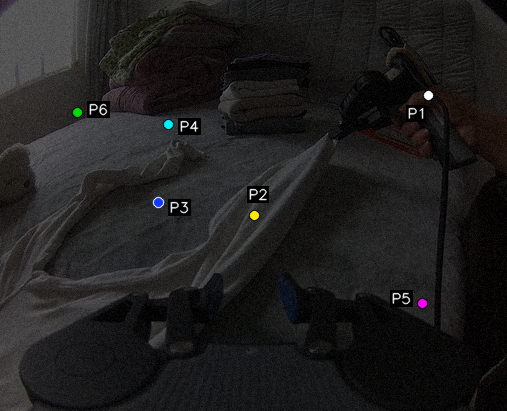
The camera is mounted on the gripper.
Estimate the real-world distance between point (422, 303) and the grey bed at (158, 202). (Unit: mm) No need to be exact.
Around 313 mm
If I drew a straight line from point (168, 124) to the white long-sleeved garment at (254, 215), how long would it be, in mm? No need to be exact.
Around 574 mm
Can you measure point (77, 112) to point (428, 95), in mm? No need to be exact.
Around 2542 mm
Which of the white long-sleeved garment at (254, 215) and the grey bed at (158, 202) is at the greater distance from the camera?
The grey bed
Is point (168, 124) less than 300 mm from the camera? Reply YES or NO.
NO
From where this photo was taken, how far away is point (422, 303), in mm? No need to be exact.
Around 160 mm
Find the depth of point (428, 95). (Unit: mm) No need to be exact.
Around 172 mm
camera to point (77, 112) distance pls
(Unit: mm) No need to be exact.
Around 1641 mm
